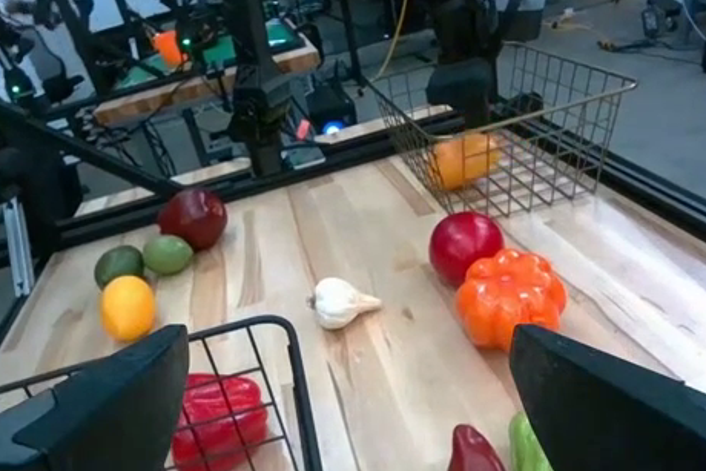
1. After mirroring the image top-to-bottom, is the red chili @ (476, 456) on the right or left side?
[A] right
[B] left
[A]
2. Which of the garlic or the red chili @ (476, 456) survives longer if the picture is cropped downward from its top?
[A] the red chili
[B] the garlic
[A]
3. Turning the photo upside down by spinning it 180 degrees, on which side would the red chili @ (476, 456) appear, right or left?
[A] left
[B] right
[A]
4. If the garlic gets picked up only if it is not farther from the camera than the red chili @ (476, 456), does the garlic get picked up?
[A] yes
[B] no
[B]
